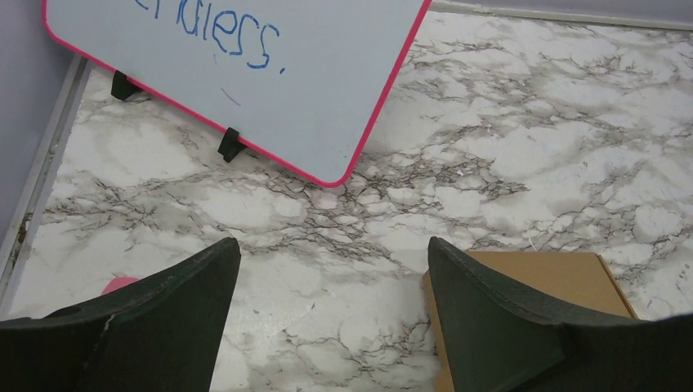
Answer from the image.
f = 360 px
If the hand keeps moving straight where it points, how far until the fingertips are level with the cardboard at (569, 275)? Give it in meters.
Estimated 0.078 m.
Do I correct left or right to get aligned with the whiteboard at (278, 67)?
I'm going with left.
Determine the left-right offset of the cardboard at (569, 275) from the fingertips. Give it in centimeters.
Should be 21.9 cm right.
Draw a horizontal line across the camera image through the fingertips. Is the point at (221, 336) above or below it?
In the camera image, the point at (221, 336) is below the fingertips.
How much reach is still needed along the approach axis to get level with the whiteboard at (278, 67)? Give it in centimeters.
It's 24.7 cm.
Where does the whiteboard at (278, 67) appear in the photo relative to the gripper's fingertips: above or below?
In the photo, the whiteboard at (278, 67) is above the gripper's fingertips.
